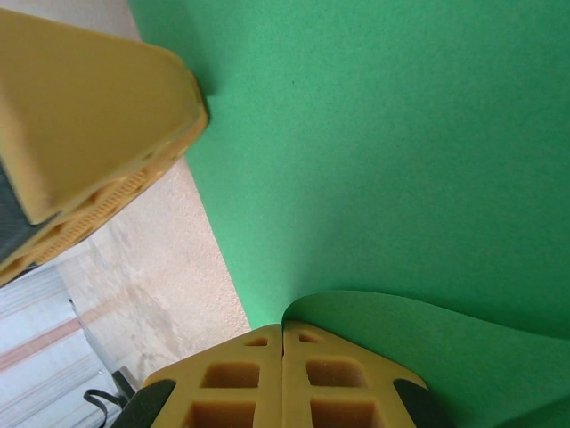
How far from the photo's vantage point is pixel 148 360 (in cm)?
28.2

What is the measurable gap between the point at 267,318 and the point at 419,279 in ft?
0.18

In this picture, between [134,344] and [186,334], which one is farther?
[134,344]

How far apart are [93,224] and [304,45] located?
0.237 feet

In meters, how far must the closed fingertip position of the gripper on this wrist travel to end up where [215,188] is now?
0.04

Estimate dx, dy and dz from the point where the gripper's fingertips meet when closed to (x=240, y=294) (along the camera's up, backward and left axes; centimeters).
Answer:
(0.7, -1.9, 1.5)

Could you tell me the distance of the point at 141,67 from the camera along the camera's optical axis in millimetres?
68

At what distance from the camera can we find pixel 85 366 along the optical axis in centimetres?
65.6

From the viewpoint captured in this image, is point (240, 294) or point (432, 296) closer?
point (432, 296)

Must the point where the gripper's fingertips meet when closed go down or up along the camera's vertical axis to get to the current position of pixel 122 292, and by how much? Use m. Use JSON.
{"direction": "down", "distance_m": 0.024}

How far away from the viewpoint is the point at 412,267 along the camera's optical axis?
62 mm

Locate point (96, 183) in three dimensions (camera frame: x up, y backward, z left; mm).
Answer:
(5, -61, 32)

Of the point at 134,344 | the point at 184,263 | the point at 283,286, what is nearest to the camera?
the point at 283,286

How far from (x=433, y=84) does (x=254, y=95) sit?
3.8cm

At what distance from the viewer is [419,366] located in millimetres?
67

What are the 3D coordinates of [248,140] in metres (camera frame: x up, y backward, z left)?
(0.016, -0.081, 0.008)

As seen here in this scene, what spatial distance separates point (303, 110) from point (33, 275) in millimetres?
655

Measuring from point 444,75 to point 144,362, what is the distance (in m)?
0.32

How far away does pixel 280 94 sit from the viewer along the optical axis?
69 millimetres

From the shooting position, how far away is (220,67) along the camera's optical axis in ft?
0.26

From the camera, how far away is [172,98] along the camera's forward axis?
7.2 cm

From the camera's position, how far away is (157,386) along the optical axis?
0.201ft

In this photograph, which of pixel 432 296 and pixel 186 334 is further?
pixel 186 334

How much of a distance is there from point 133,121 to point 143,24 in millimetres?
45

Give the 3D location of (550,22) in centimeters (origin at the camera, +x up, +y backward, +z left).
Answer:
(2.0, -3.7, -2.9)

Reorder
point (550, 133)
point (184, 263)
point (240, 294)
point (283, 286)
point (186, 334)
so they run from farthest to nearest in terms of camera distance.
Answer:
point (186, 334) > point (184, 263) > point (240, 294) > point (283, 286) > point (550, 133)

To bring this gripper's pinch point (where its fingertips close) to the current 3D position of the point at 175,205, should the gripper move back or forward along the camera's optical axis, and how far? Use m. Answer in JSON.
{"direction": "forward", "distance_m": 0.032}
